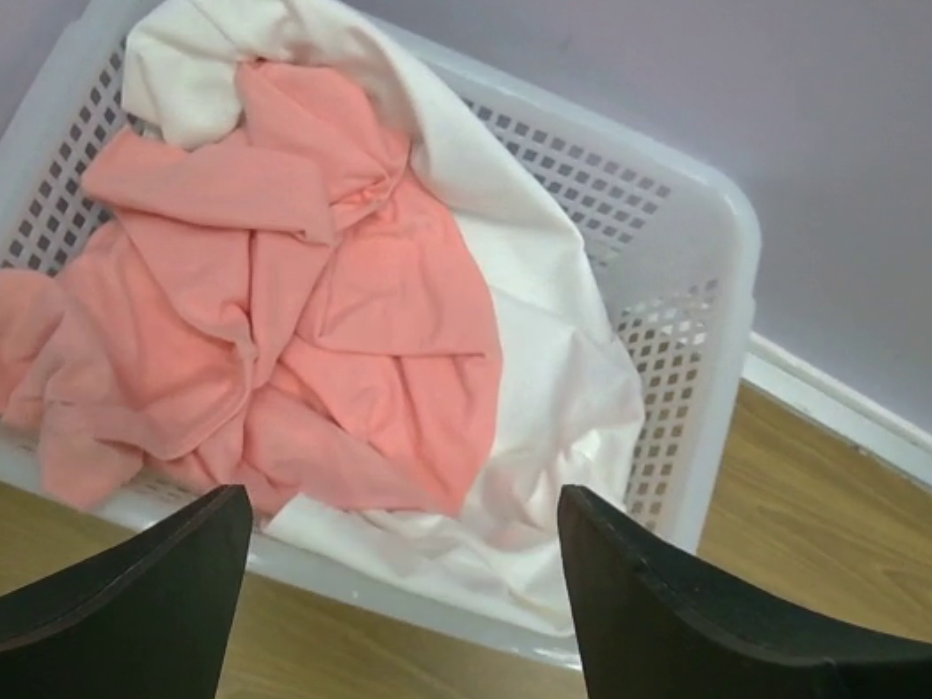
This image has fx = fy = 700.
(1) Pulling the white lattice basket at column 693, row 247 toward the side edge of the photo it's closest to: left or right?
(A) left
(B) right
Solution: (B) right
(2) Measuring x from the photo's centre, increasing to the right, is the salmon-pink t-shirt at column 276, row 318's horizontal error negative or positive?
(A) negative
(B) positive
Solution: (A) negative
